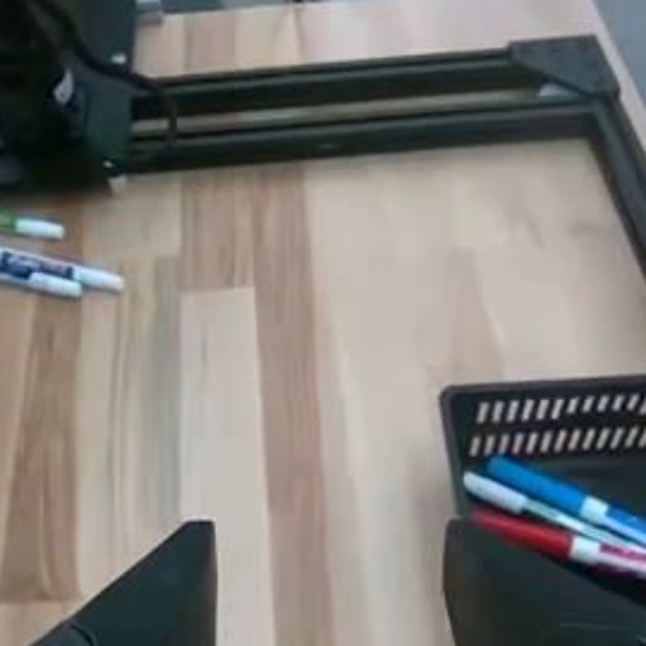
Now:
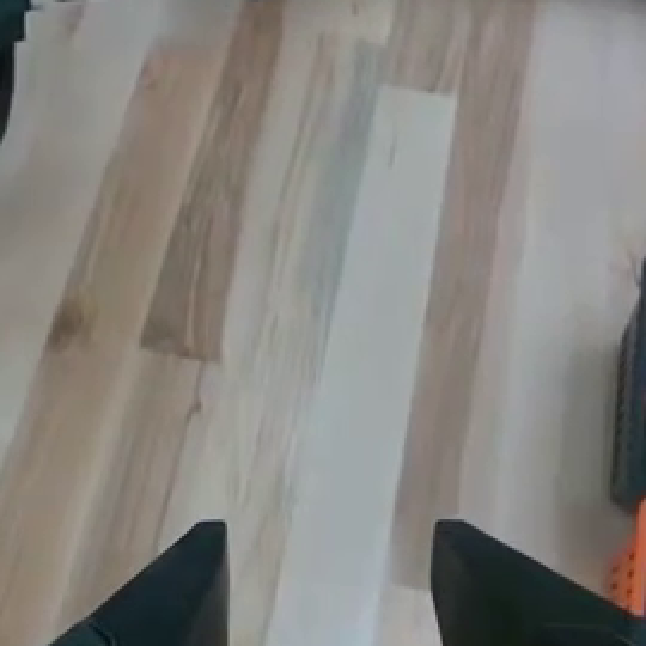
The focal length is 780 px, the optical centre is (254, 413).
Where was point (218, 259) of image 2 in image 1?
[61, 495]
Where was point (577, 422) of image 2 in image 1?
[435, 560]
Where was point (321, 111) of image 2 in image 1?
[132, 329]
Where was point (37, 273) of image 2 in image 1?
out of view
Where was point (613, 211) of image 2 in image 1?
[418, 350]
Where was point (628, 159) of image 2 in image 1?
[419, 299]
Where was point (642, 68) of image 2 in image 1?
[411, 217]
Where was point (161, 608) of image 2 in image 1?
on the gripper
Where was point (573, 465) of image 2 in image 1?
[442, 604]
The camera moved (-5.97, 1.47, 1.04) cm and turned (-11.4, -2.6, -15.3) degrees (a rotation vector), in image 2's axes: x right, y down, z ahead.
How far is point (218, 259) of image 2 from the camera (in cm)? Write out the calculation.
Same point in image 1: (61, 495)
Lens distortion: small
Without the rotation = (61, 495) rotated by (11.4, 2.6, 15.3) degrees = (103, 292)
Disparity in x = 103 - 218 = -115 px
Pixels from centre = 103 - 254 = -151 px
Depth = (focal length * move right - pixels from centre * move ahead) / disparity = (780 * (-5.97) - (-151) * 1.04) / (-115) = (-4656.6 - (-157.04)) / (-115) = -4499.56 / (-115) = 39.1 cm
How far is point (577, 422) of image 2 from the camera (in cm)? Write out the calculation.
Same point in image 1: (435, 560)
Lens distortion: small
Without the rotation = (435, 560) rotated by (11.4, 2.6, 15.3) degrees = (443, 452)
Disparity in x = 443 - 577 = -134 px
Pixels from centre = 443 - 254 = 189 px
Depth = (focal length * move right - pixels from centre * move ahead) / disparity = (780 * (-5.97) - 189 * 1.04) / (-134) = (-4656.6 - 196.56) / (-134) = -4853.16 / (-134) = 36.2 cm
